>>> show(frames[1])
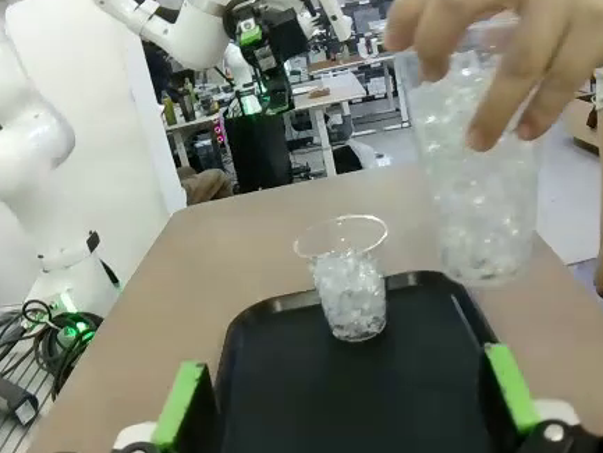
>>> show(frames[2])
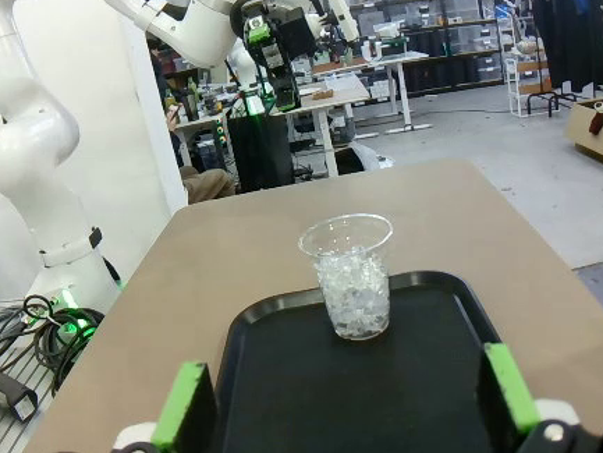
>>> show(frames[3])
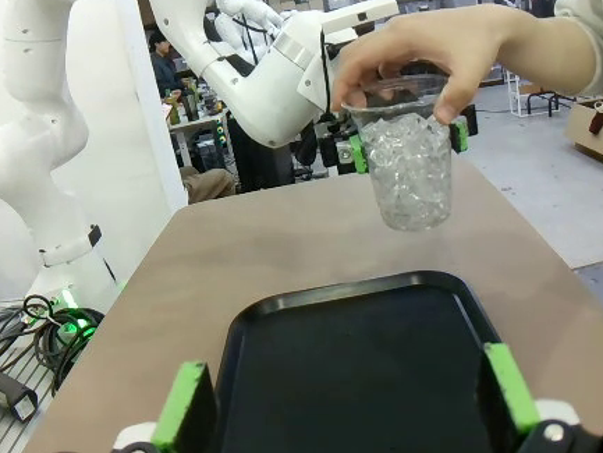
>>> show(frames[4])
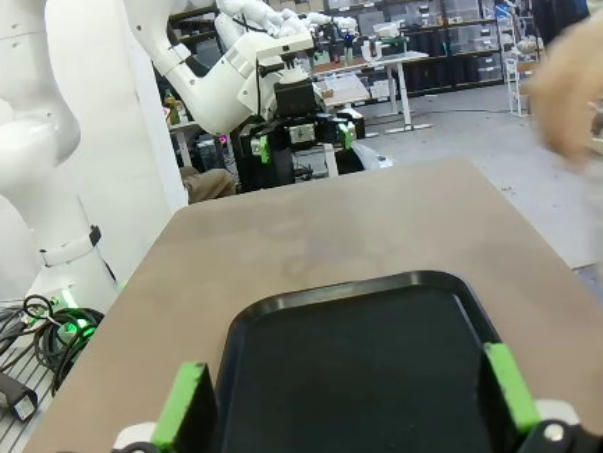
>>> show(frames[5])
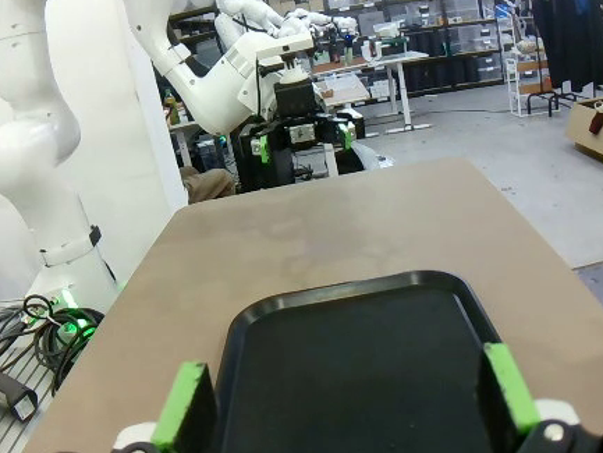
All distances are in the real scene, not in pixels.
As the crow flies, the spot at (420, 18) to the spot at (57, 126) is 5525 millimeters.
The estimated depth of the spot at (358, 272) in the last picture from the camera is 614 millimeters.
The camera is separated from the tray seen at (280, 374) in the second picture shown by 468 millimeters.
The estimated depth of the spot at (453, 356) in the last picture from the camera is 427 millimeters.
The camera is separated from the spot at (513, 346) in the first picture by 415 millimeters.
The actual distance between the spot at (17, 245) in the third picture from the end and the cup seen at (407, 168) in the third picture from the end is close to 2259 millimeters.
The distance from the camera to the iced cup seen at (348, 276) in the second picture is 451 millimeters.
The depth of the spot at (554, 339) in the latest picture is 406 millimeters.
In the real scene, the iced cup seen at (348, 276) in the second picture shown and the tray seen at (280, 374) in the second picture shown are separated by 115 millimeters, point to point.
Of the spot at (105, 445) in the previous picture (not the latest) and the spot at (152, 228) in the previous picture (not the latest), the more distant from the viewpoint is the spot at (152, 228) in the previous picture (not the latest).
